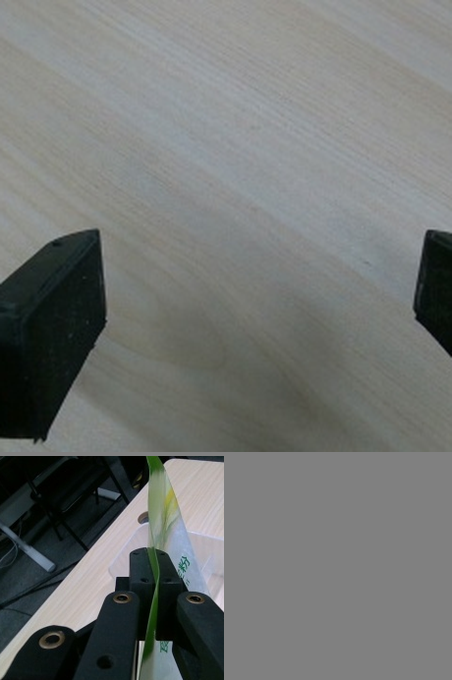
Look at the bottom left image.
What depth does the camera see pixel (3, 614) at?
1.520 metres from the camera.

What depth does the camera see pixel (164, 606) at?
0.085 metres from the camera.

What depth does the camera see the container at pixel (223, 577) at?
0.381 metres from the camera.

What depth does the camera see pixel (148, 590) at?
0.086 metres from the camera.

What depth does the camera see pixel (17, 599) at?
1.547 metres from the camera.

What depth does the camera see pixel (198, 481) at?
0.549 metres from the camera.

